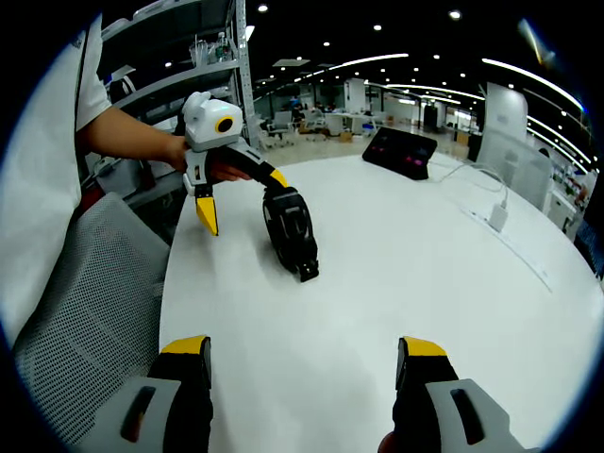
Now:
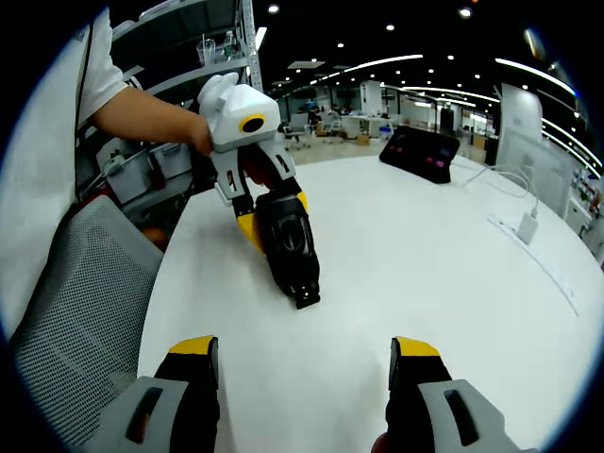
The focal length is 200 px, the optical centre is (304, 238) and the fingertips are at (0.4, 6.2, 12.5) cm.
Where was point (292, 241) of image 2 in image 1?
[298, 226]
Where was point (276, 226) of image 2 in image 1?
[284, 216]
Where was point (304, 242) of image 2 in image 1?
[306, 228]
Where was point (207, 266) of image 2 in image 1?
[214, 255]
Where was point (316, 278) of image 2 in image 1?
[315, 257]
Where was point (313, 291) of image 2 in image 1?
[313, 267]
